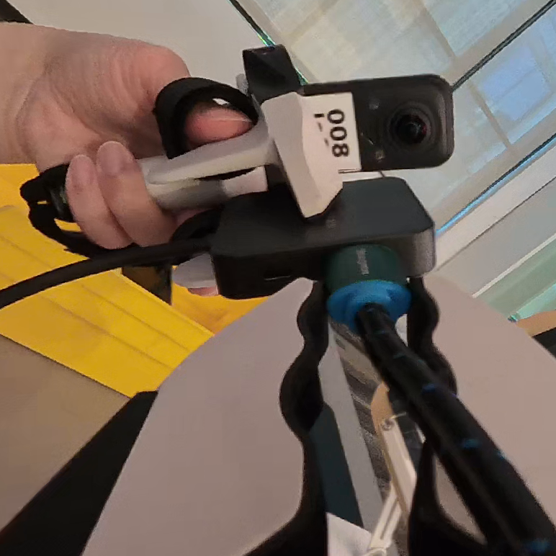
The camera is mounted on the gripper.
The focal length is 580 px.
Input: For my depth test, please say which of the spot at (297, 456) and the spot at (348, 472) is the farther object. Answer in a sentence.
Output: Of the pair the spot at (297, 456) and the spot at (348, 472), the one farther out is the spot at (348, 472).
Input: From this vantage point, how far off is the spot at (234, 15)? Answer in a sentence.
Output: The camera sees the spot at (234, 15) at a depth of 2.857 m.
Input: dist the spot at (297, 456) to the spot at (234, 15)? Answer in a sentence.
Output: The real-world distance between the spot at (297, 456) and the spot at (234, 15) is approximately 3.035 m.
